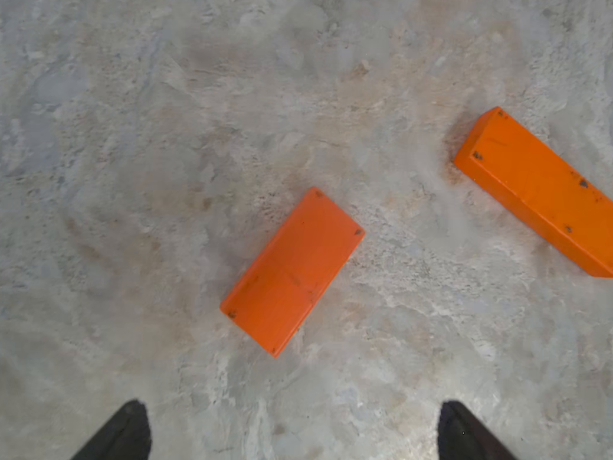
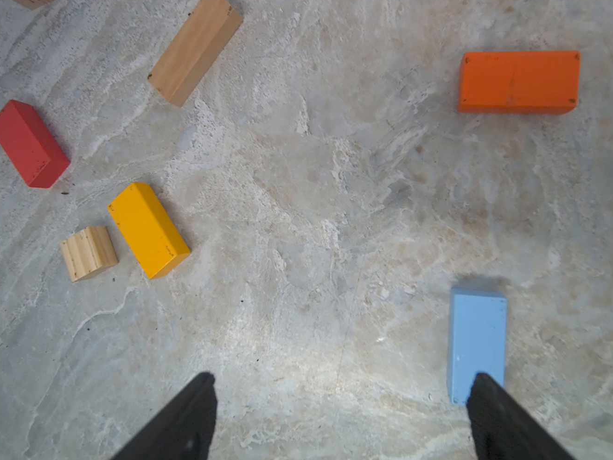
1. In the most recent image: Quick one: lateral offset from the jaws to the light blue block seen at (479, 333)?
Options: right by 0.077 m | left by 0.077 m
right by 0.077 m
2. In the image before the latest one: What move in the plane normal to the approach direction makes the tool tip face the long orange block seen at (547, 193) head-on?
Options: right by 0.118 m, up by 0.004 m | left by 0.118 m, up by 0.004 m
right by 0.118 m, up by 0.004 m
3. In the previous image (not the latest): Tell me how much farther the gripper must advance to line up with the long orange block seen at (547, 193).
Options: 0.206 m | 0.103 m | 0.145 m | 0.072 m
0.103 m
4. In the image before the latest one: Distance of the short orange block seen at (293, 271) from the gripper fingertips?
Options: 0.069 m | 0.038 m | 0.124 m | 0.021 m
0.069 m
